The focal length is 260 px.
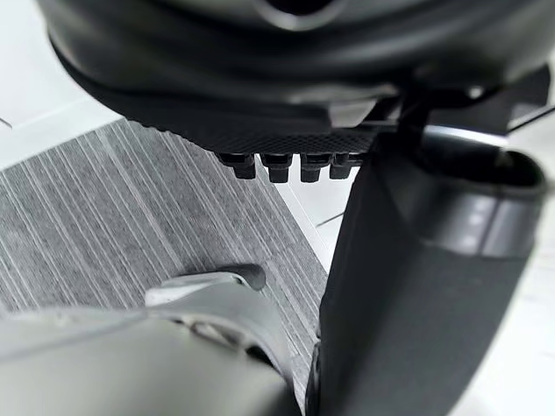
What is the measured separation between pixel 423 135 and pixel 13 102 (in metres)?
0.612

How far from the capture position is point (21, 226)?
54.7cm

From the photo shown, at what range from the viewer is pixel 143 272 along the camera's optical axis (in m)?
0.565

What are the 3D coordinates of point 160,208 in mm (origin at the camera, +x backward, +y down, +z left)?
(-589, 2, 254)

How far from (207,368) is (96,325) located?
3.5cm

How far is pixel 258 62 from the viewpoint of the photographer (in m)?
0.046

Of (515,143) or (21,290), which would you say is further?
(21,290)

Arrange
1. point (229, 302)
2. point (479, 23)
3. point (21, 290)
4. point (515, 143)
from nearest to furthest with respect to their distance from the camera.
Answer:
point (479, 23) → point (515, 143) → point (229, 302) → point (21, 290)

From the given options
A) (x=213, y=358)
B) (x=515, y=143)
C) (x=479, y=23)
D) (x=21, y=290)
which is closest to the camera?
(x=479, y=23)

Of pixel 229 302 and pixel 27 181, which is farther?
pixel 27 181

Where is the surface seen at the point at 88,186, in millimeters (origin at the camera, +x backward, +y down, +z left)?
(-575, -45, 396)

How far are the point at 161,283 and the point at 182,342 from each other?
0.551 meters

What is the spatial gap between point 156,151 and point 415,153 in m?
0.640

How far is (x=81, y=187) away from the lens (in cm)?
57.3

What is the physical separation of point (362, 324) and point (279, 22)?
55 mm

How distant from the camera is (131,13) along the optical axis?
0.042 meters

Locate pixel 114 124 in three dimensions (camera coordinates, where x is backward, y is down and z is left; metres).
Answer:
(-0.600, -0.180, 0.353)

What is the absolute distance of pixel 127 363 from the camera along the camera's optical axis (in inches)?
2.50

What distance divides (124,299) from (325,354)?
2.004 ft

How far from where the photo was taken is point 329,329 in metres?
0.061

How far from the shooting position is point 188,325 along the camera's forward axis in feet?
0.275

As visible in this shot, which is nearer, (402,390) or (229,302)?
(402,390)

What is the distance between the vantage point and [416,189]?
0.141 feet
